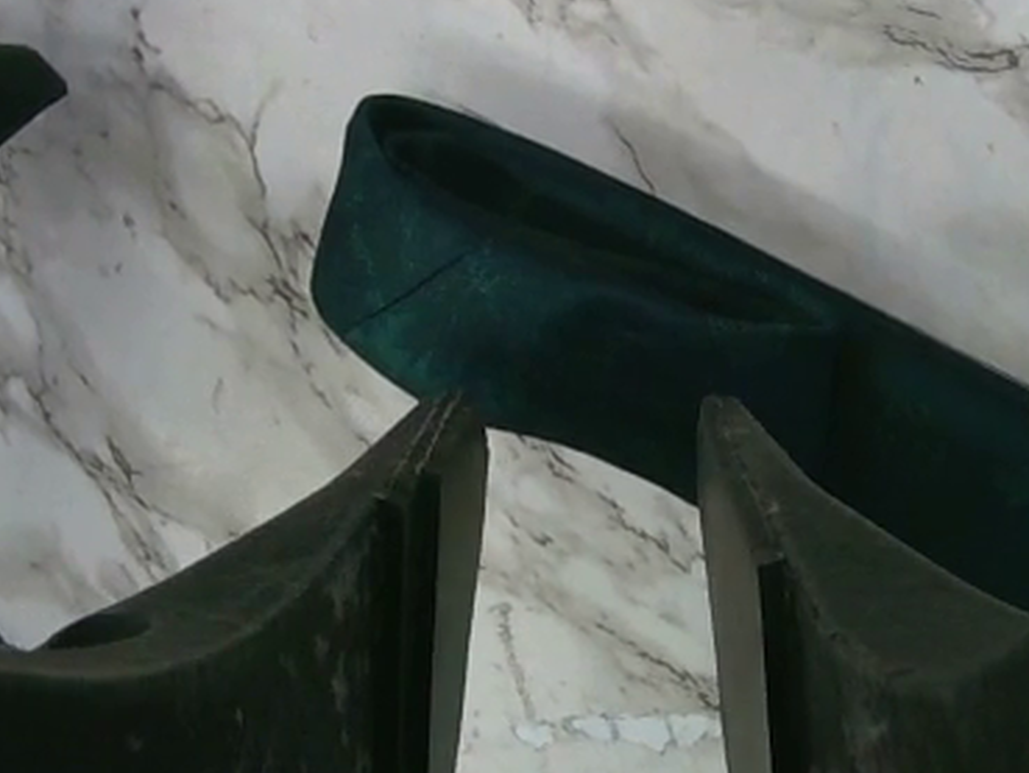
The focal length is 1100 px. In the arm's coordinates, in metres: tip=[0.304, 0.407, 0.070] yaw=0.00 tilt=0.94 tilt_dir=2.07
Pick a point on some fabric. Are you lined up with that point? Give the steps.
Fabric: pixel (492, 272)
Going straight down, the gripper lands at: (660, 401)
Offset right in the image ~ -0.024 m
Offset up in the image ~ 0.020 m
Image right, in the arm's axes = (cos(yaw), sin(yaw)) = (cos(0.00), sin(0.00)) = (1.000, 0.000)
Image up, in the arm's axes = (-sin(yaw), cos(yaw)) = (0.000, 1.000)
Move = offset right * image right + offset up * image up = -0.024 * (1.000, 0.000) + 0.020 * (0.000, 1.000) = (-0.024, 0.020) m
Goal = tip + move = (0.304, 0.407) + (-0.024, 0.020) = (0.280, 0.427) m
Length of the move = sqrt((-0.024)**2 + 0.020**2) = 0.031 m
Lined up (within 0.02 m)? 0.031 >= 0.02, so no
